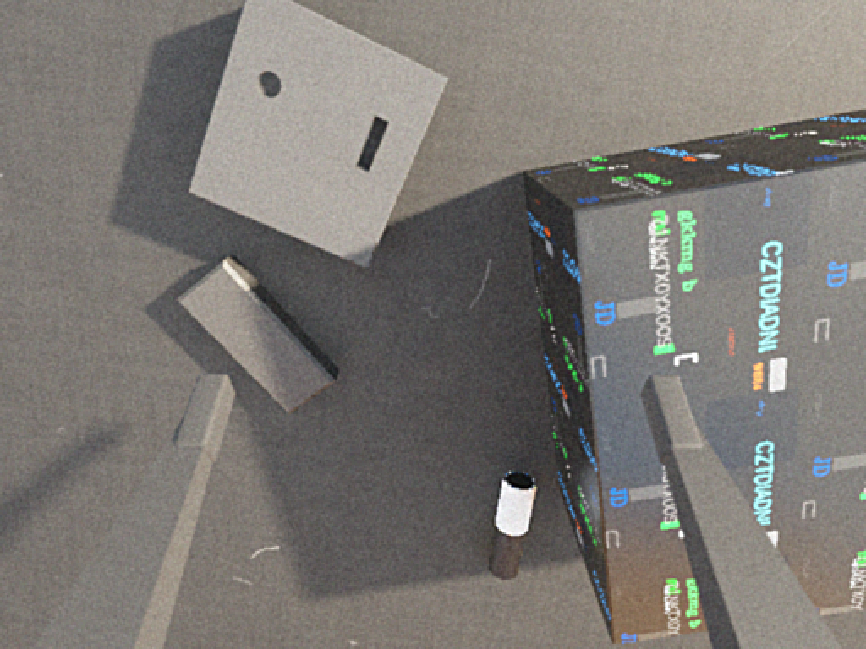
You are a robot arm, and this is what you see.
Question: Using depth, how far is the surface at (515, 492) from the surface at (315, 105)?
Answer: 0.172 m.

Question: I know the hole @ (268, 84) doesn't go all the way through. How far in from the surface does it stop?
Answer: 0.004 m.

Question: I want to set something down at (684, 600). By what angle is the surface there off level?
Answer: 0 deg.

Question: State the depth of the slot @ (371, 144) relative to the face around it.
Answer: 0.008 m.

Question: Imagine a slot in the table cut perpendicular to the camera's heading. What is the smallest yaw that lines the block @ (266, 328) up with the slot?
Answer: 53 deg.

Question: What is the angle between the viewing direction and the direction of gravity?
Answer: 21 deg.

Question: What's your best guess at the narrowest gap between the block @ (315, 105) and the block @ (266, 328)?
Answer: 0.023 m.

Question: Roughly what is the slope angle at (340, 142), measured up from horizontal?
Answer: 0 deg.

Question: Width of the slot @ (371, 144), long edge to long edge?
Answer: 0.005 m.

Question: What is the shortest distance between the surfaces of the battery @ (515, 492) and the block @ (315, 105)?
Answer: 0.115 m.

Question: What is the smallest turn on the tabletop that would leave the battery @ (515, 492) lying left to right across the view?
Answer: 84 deg.

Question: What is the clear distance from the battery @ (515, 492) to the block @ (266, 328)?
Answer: 0.087 m.

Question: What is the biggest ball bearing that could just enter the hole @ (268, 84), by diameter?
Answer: 0.008 m.

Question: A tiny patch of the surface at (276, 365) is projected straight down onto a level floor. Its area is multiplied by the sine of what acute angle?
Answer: 90 deg.

